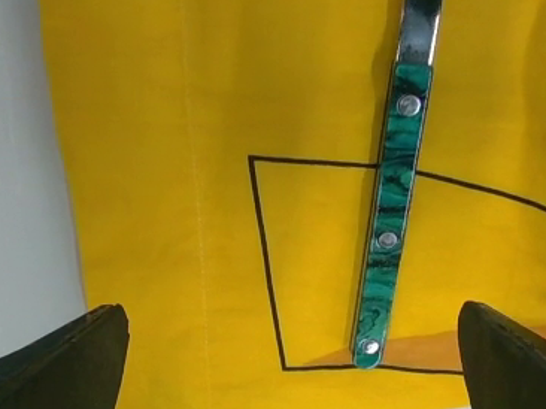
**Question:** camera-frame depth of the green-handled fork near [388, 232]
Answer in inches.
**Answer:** 7.8 inches

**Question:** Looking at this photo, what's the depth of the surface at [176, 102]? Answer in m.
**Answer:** 0.185 metres

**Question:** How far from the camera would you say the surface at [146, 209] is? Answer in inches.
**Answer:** 7.8 inches

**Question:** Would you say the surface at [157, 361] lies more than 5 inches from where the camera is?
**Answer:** Yes

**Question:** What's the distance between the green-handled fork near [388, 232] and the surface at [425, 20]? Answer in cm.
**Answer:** 6.8 centimetres

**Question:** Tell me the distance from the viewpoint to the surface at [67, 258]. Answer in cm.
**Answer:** 20.7 centimetres

